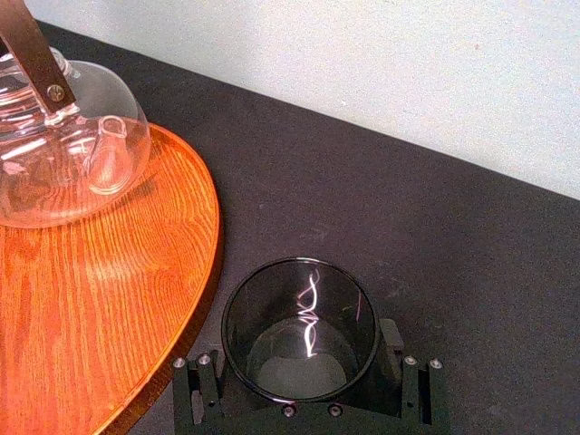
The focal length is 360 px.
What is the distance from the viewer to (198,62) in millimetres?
432

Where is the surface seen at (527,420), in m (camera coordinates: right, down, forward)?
(0.117, 0.098, 0.175)

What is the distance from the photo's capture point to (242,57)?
15.23 inches

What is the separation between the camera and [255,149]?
33.2 centimetres

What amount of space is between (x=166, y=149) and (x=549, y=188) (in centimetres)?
33.2

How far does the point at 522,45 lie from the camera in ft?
0.786

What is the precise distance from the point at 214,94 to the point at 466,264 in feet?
1.041

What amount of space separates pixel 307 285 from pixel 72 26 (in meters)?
0.604

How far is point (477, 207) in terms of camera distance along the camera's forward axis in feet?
0.893

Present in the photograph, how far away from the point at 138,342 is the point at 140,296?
31 millimetres

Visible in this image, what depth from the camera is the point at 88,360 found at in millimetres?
200

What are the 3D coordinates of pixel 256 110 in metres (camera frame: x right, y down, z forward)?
(-0.037, -0.120, 0.379)

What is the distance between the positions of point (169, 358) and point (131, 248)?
0.097 metres

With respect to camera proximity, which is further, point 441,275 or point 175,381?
point 441,275

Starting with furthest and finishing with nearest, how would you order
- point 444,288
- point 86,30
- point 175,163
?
1. point 86,30
2. point 175,163
3. point 444,288

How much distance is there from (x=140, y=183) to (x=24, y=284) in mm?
110

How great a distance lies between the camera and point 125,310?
0.721ft

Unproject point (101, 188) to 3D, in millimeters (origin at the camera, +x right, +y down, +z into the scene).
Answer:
(-133, -24, 247)

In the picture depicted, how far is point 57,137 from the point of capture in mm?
225

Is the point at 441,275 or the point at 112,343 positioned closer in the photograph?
the point at 112,343

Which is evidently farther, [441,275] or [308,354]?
[441,275]

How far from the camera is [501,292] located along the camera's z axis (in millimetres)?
223

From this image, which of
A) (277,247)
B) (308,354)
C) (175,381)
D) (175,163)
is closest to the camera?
(175,381)
